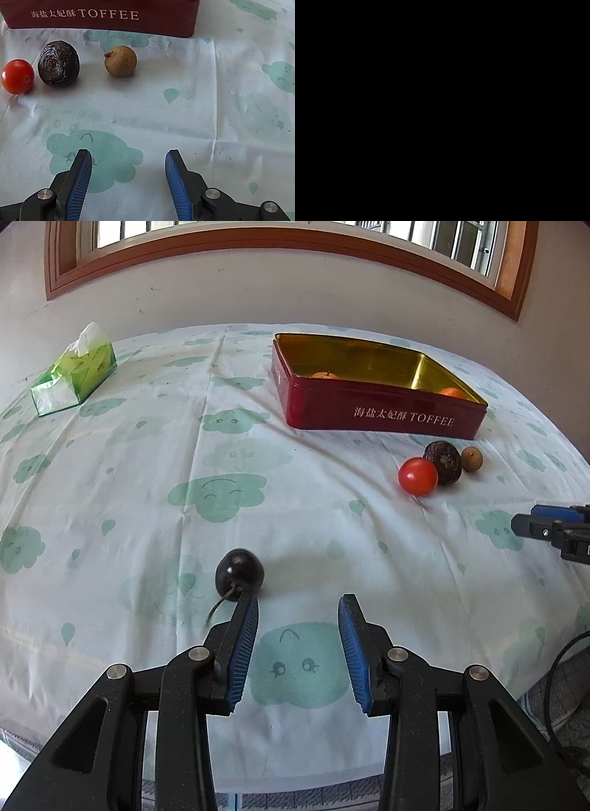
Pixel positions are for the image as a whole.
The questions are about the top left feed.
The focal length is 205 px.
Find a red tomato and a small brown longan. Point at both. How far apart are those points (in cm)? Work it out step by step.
Red tomato: pixel (18, 77), depth ~ 15.2 cm
Small brown longan: pixel (121, 60), depth ~ 15.4 cm
Offset across the image ~ 8.6 cm
Depth offset = 15.4 - 15.2 = 0.2 cm
Distance = sqrt(offset across the image**2 + depth offset**2) = sqrt(8.6**2 + 0.2**2) = 8.6 cm
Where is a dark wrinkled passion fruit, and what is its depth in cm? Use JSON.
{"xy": [58, 67], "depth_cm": 15.5}
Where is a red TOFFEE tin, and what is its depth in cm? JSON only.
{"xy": [103, 15], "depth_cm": 18.8}
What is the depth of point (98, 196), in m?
0.122
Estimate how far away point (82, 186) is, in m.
0.095
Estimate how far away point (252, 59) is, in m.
0.173
